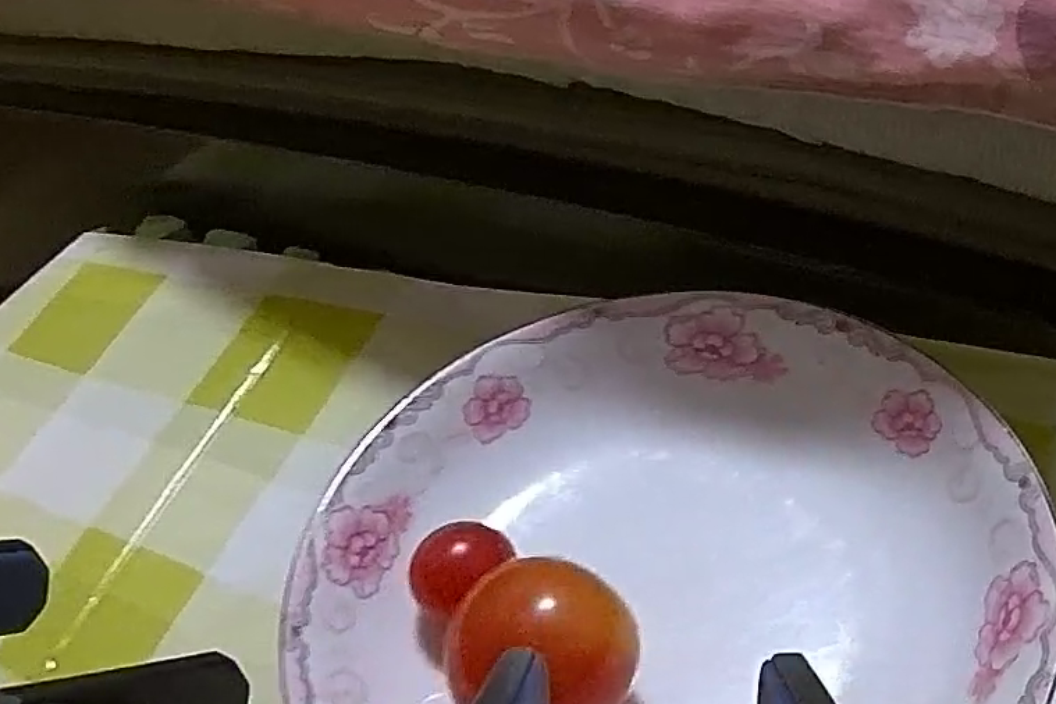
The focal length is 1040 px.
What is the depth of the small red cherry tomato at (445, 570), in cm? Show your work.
True size ≈ 2.5 cm
Edges: (413, 600), (491, 528)
Size in the image = √((491 − 413)² + (600 − 528)²) = 106 px
Distance = focal length × true size / size in the image = 1040 × 2.5 / 106 = 24.5 cm
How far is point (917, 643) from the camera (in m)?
0.229
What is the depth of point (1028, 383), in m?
0.262
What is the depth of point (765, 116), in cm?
26.7
